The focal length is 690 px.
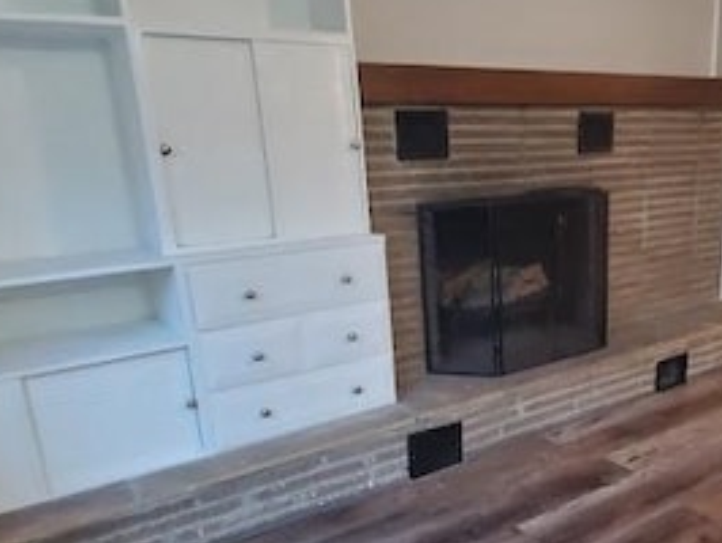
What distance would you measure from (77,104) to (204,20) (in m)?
0.48

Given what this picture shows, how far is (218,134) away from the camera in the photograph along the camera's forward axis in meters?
2.17

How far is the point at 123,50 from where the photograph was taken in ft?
6.94

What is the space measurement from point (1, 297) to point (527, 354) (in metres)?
1.85

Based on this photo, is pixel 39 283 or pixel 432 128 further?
pixel 432 128

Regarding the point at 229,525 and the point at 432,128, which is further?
the point at 432,128

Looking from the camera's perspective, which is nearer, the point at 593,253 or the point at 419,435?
the point at 419,435

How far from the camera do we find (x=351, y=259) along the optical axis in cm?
235

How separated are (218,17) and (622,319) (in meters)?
2.23

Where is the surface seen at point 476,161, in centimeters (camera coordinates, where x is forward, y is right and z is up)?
(282, 50, 43)

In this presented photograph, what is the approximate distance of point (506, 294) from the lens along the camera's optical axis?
9.08ft

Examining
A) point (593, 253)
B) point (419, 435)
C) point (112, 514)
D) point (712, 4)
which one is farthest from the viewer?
point (712, 4)

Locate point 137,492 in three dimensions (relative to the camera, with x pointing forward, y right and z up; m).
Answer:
(2.05, -0.61, -0.65)

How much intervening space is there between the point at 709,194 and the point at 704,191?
0.05 m

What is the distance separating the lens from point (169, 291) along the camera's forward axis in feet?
7.30

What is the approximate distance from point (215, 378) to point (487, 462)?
98cm

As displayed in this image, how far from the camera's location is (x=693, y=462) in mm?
2221

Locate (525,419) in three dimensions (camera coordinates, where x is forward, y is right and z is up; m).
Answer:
(2.59, 0.66, -0.59)

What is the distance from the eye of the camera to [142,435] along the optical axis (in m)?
2.16

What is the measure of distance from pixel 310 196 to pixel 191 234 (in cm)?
39

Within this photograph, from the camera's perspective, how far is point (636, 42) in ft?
10.7

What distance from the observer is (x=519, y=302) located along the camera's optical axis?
281cm

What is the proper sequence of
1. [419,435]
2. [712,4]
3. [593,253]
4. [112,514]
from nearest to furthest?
[112,514] → [419,435] → [593,253] → [712,4]
